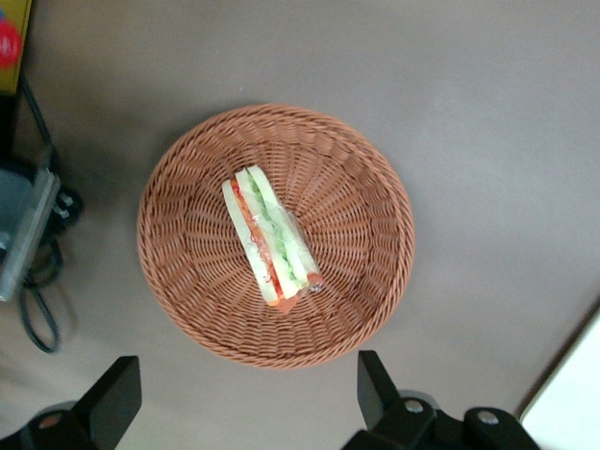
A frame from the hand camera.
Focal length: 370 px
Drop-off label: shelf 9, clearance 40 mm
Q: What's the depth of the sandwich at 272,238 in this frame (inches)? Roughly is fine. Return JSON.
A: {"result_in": 14}
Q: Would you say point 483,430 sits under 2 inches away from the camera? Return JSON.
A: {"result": false}
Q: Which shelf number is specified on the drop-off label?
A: Shelf 9.
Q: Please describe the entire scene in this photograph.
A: A sandwich with white bread and red and green fillings lies in a round, reddish-brown wicker basket on a plain grey surface. Two black gripper fingers reach in from the bottom edge. A dark cable and part of a yellow object with a red round feature are visible on the left.
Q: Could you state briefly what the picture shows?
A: The picture shows a sandwich resting in a round woven basket on a grey surface, viewed from above with black gripper fingers at the bottom edge.
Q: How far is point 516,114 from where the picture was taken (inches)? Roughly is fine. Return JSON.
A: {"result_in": 16}
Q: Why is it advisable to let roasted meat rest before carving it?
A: Resting allows the juices to redistribute, so the meat stays moist when it is cut.
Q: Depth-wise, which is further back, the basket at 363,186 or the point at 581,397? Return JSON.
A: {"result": "point at 581,397"}
